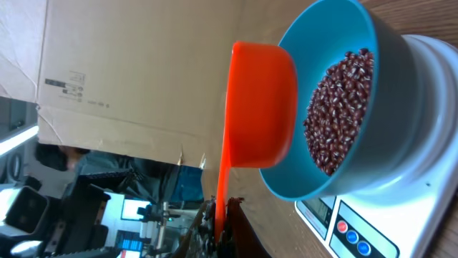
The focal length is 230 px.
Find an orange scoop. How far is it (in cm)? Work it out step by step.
Location: (261, 97)
Opposite edges: (223, 141), (288, 147)
Span in the image = √((288 - 223)² + (147 - 141)²) = 65 px
Physical span ≈ 2.9 cm
Distance = focal length · physical span / span in the image = 230 · 2.9 / 65 = 10.3 cm
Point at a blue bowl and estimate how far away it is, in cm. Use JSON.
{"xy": [336, 28], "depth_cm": 20.9}
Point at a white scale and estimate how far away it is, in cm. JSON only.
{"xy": [376, 222], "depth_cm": 19.4}
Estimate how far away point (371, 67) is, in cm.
19.4
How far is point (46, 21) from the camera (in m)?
0.808
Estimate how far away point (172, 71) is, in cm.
94.6
